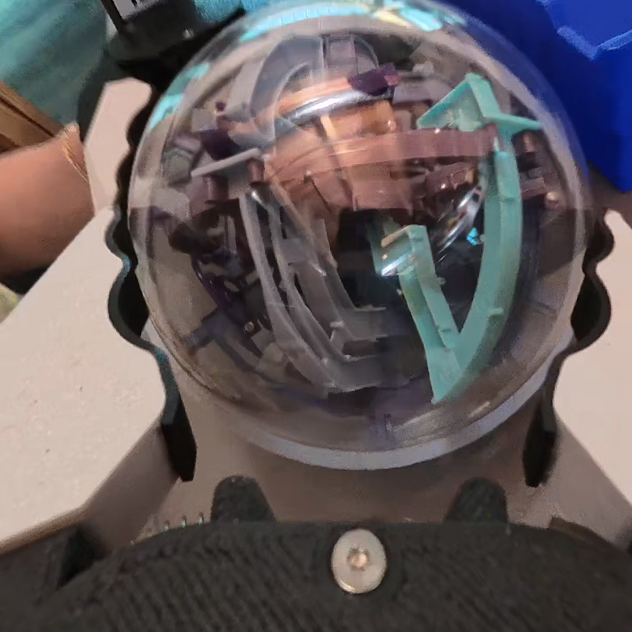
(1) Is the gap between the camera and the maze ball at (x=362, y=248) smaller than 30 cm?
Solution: Yep.
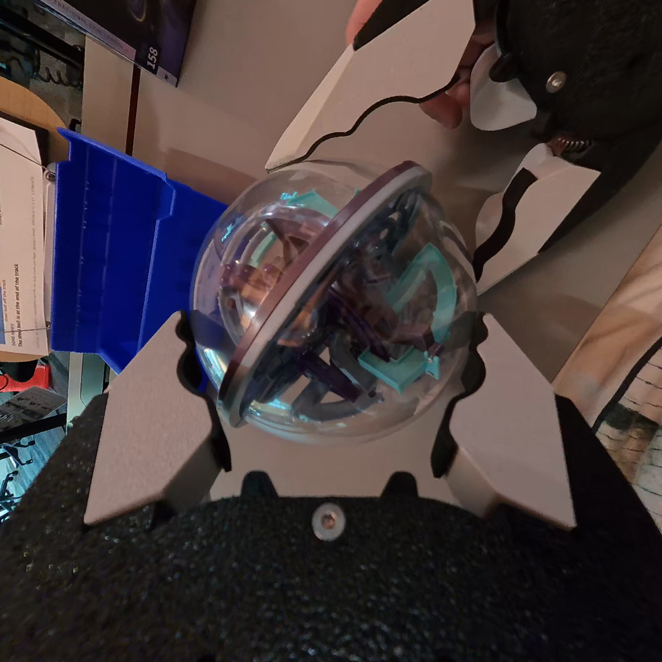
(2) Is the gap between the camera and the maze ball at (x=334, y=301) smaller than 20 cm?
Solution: Yep.
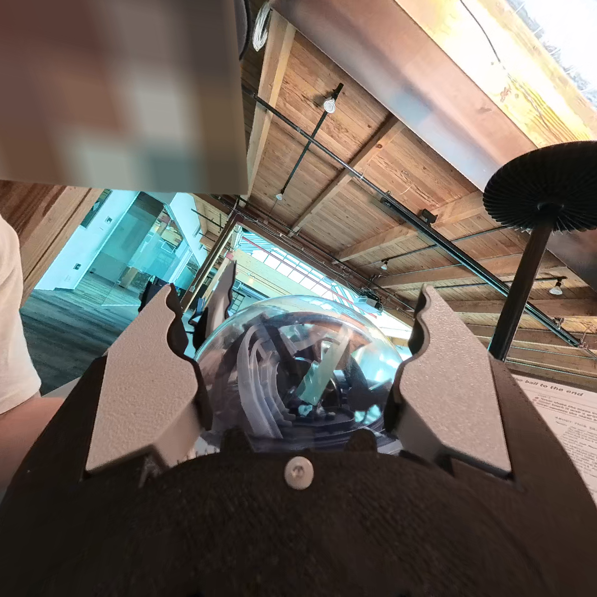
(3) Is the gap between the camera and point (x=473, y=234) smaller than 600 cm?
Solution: Yep.
